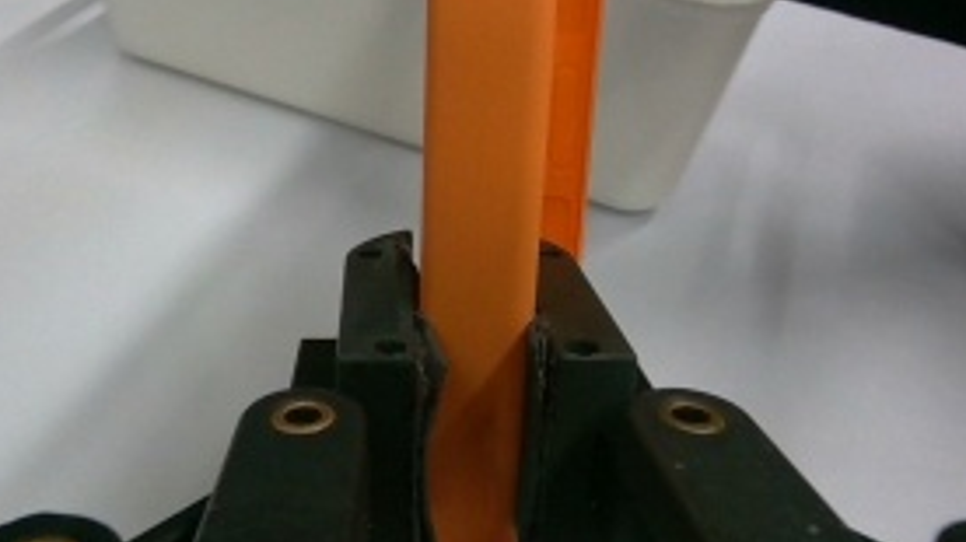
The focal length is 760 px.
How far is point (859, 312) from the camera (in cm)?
27.5
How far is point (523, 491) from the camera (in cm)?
8.5
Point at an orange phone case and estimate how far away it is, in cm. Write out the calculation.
Position in the image: (502, 187)
Edge pixels: (423, 222), (538, 230)
Size in the image = √((538 - 423)² + (230 - 222)²) = 115 px
Actual size ≈ 1.3 cm
Depth = focal length × actual size / size in the image = 760 × 1.3 / 115 = 8.6 cm
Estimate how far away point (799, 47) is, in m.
0.40
